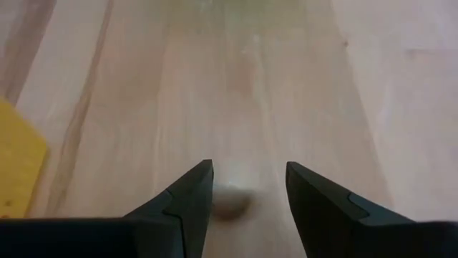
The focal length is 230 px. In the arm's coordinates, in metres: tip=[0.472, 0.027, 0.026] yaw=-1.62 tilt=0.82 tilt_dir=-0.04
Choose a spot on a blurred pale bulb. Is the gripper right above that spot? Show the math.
Blurred pale bulb: at (230, 201)
Going straight down, the gripper lands at: (248, 184)
Error right in the picture ≈ -0.010 m
Error up in the picture ≈ -0.009 m
Picture right, in the arm's axes = (cos(yaw), sin(yaw)) = (cos(-1.62), sin(-1.62)) = (-0.049, -0.999)
Picture up, in the arm's axes = (-sin(yaw), cos(yaw)) = (0.999, -0.049)
Move = error right * picture right + error up * picture up = -0.010 * (-0.049, -0.999) + (-0.009) * (0.999, -0.049) = (-0.009, 0.010) m
Target = tip + move = (0.472, 0.027) + (-0.009, 0.010) = (0.463, 0.037) m
Length of the move = sqrt((-0.009)^2 + 0.010^2) = 0.013 m
Lined up (within 0.02 m)? 0.013 < 0.02, so yes
